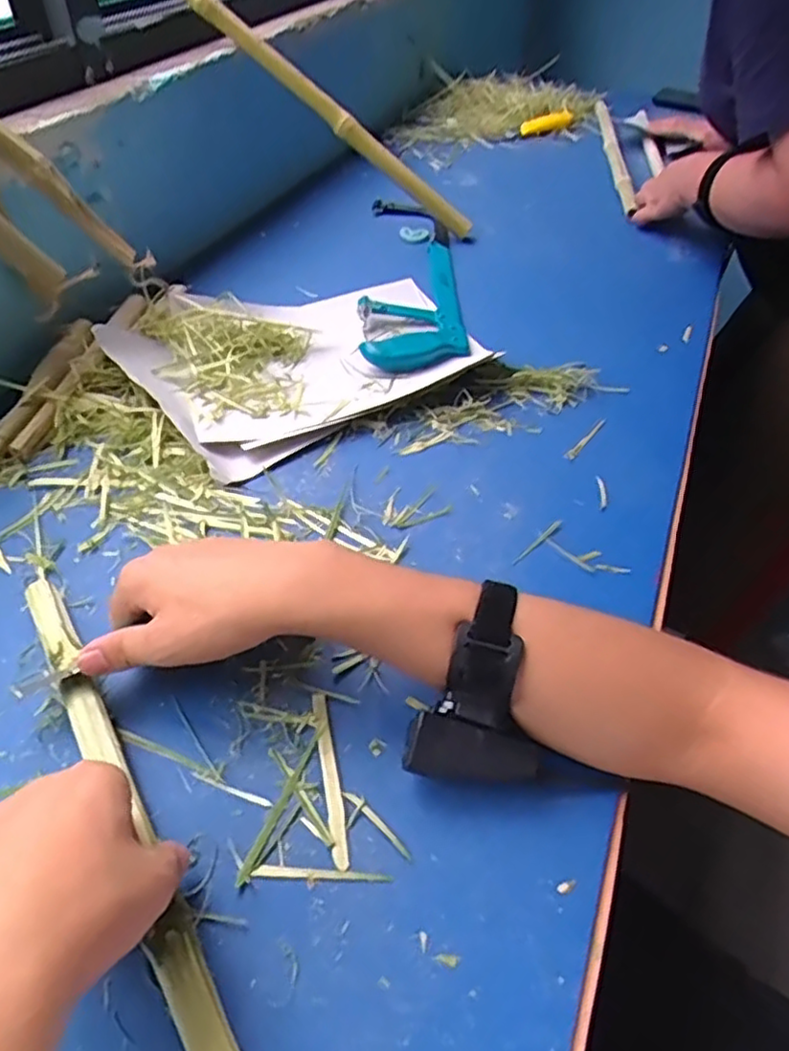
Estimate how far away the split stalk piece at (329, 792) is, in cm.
38.8
